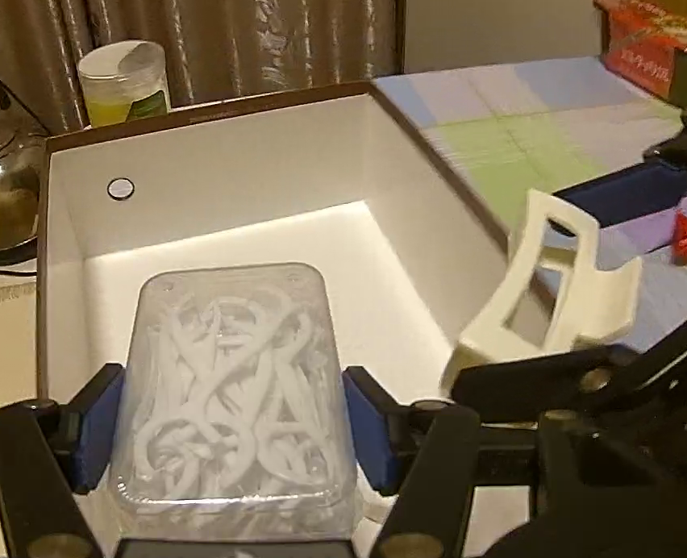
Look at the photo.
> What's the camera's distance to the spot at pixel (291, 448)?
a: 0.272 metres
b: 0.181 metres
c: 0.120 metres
c
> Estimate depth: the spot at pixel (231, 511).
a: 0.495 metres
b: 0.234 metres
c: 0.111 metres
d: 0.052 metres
c
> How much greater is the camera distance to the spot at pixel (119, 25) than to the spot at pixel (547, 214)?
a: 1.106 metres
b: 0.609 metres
a
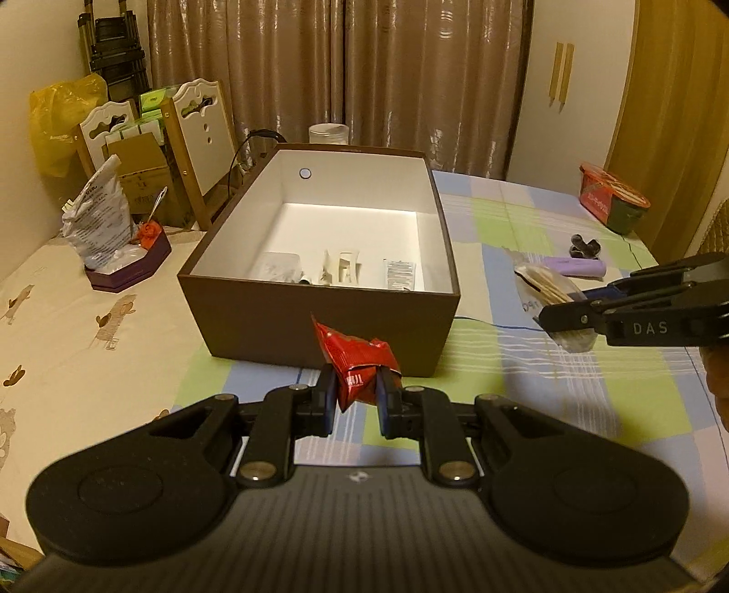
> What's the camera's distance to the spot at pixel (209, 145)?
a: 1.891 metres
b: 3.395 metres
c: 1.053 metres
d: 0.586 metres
c
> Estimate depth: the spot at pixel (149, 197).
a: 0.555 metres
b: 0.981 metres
b
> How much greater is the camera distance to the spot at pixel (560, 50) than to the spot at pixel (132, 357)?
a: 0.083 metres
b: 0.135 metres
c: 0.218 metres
b
